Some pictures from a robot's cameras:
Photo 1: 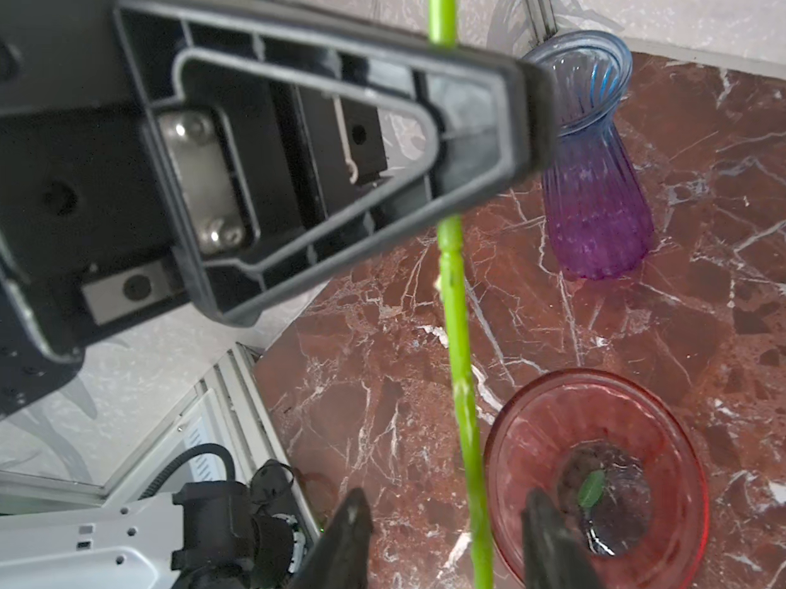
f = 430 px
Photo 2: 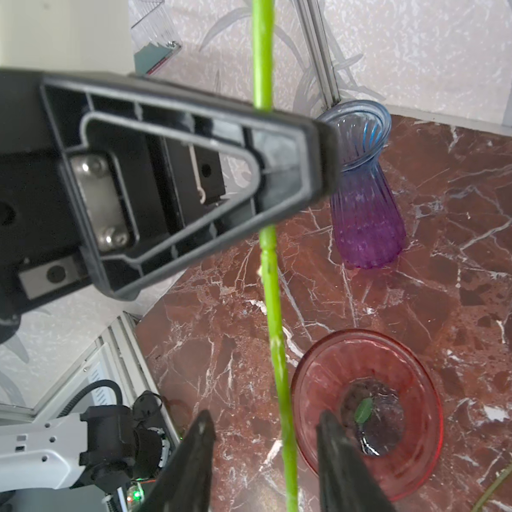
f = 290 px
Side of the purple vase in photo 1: right.
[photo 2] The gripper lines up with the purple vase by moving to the right.
